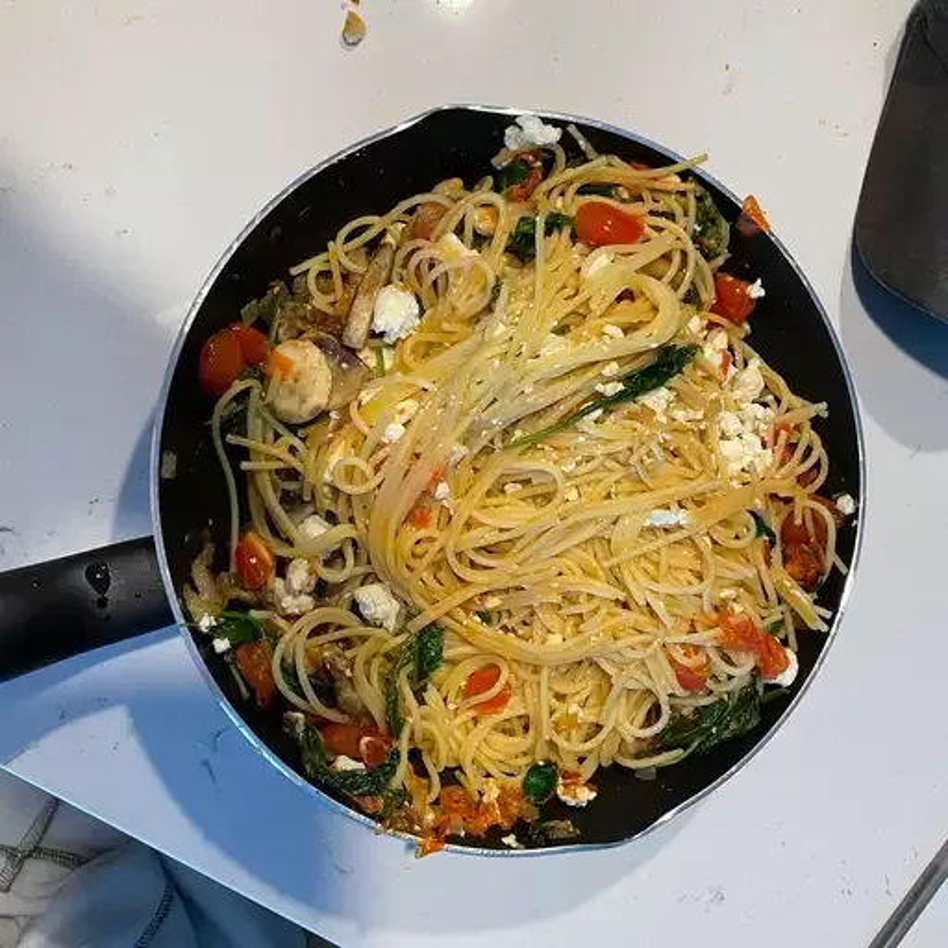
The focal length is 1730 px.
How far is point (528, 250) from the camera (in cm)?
64.7
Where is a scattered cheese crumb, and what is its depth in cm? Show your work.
Location: (530, 134)
Edge pixels: (504, 136), (561, 130)
Apparent size = sqrt((561 - 504)**2 + (136 - 130)**2) = 57 px
Real size ~ 2.2 cm
Depth = focal length * real size / apparent size = 1730 * 2.2 / 57 = 66.8 cm
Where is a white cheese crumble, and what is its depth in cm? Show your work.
Location: (395, 313)
Edge pixels: (389, 345), (400, 284)
Apparent size = sqrt((400 - 389)**2 + (345 - 284)**2) = 62 px
Real size ~ 2.3 cm
Depth = focal length * real size / apparent size = 1730 * 2.3 / 62 = 64.2 cm
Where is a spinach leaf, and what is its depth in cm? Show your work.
Location: (628, 391)
Edge pixels: (508, 447), (697, 349)
Apparent size = sqrt((697 - 508)**2 + (447 - 349)**2) = 213 px
Real size ~ 7.9 cm
Depth = focal length * real size / apparent size = 1730 * 7.9 / 213 = 64.2 cm
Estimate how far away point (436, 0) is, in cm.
70.5
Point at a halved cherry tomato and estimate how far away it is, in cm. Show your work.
Location: (606, 224)
Edge pixels: (576, 219), (643, 230)
Apparent size = sqrt((643 - 576)**2 + (230 - 219)**2) = 68 px
Real size ~ 2.5 cm
Depth = focal length * real size / apparent size = 1730 * 2.5 / 68 = 63.6 cm
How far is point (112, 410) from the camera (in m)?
0.68
